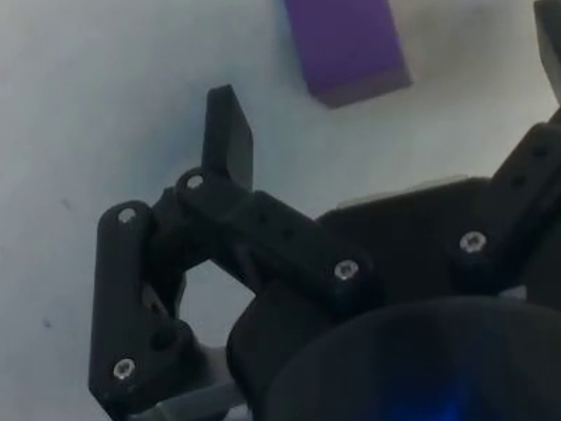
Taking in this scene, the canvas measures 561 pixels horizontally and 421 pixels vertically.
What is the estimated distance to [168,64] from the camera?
0.893 feet

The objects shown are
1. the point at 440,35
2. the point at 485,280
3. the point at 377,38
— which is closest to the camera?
the point at 485,280

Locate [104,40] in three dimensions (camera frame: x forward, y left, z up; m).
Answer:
(0.266, 0.055, 0.053)

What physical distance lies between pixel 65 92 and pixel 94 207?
0.166ft

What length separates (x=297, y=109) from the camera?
285 millimetres

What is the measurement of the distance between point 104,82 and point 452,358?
19.2 centimetres

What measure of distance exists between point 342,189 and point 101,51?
9.9cm

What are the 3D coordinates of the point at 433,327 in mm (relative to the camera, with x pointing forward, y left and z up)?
(117, -21, -16)

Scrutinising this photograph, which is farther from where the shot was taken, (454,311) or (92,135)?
(92,135)

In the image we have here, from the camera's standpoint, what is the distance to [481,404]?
10.6 cm

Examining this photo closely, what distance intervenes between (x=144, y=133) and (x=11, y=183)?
0.177ft

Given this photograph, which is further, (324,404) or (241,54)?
(241,54)

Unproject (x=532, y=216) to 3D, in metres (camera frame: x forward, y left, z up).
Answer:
(0.141, -0.041, -0.001)

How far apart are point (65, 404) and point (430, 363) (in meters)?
0.312

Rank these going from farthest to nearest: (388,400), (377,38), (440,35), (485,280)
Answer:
(440,35) > (377,38) > (485,280) > (388,400)

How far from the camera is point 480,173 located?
306 mm

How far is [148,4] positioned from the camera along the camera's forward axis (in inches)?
10.16

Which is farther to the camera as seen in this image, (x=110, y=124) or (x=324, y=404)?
(x=110, y=124)

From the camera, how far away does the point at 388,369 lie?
113mm

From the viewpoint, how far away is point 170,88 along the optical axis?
27.8 cm

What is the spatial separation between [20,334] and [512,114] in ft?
0.710

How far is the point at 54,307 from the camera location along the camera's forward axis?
1.143ft

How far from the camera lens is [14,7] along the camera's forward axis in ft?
0.846
